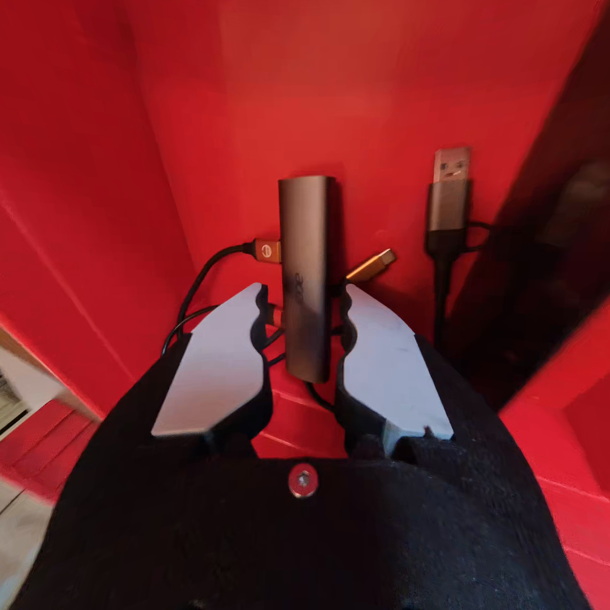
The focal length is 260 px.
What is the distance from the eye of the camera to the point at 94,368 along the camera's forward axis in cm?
14.5

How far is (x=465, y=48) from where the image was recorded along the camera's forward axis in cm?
8.6

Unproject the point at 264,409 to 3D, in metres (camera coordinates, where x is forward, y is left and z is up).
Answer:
(0.076, 0.012, -0.031)

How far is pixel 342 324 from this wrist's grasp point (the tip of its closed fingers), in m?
0.039

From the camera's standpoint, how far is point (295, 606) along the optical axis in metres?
0.036

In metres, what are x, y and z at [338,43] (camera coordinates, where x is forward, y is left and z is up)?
(0.096, -0.013, 0.098)

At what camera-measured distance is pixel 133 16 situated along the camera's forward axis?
11.2cm

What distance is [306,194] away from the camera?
0.116 metres

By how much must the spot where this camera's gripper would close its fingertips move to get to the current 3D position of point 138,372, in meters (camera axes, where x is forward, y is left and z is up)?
(0.028, 0.112, -0.054)

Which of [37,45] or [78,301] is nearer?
[37,45]

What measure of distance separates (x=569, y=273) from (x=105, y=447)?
0.116 metres

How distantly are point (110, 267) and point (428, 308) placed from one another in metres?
0.178

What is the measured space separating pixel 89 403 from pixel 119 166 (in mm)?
132

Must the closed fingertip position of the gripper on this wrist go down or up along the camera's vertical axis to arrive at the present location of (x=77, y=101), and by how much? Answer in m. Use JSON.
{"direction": "up", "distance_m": 0.076}

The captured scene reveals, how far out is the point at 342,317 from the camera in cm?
12.6

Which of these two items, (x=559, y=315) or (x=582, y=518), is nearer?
(x=559, y=315)

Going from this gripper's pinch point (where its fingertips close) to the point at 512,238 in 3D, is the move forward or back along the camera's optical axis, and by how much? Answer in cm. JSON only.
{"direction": "back", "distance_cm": 5.2}

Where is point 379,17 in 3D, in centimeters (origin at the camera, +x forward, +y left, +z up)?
(8.9, -2.6, 10.0)

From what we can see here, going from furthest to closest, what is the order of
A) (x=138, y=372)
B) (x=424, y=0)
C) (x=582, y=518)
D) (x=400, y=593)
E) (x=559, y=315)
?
(x=138, y=372) > (x=582, y=518) > (x=424, y=0) > (x=559, y=315) > (x=400, y=593)

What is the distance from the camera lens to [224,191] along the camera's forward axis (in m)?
0.150

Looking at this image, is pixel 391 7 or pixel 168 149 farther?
pixel 168 149

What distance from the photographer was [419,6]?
3.33 inches

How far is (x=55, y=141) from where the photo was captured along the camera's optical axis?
0.340 feet

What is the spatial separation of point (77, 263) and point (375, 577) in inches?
6.22

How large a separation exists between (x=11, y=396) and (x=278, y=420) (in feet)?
17.281

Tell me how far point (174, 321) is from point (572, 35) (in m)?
0.230

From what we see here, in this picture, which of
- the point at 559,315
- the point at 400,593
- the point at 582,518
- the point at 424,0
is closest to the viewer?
the point at 400,593
